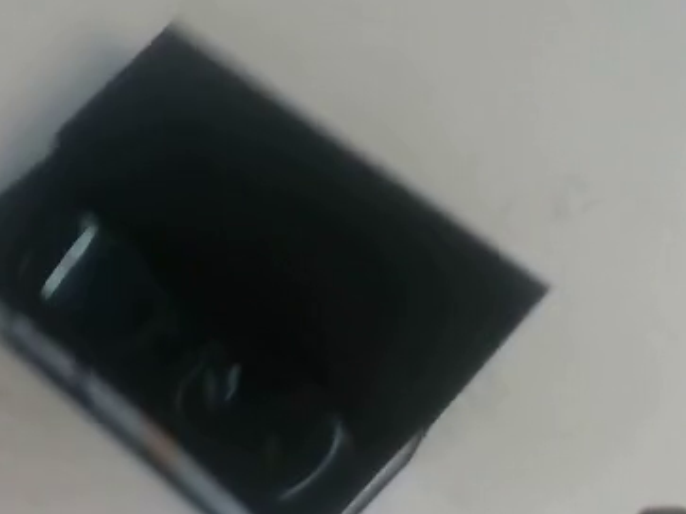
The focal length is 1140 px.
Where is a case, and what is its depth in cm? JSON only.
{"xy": [325, 271], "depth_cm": 38.3}
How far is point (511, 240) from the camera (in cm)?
44.5
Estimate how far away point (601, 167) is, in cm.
46.1
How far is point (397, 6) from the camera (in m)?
0.49
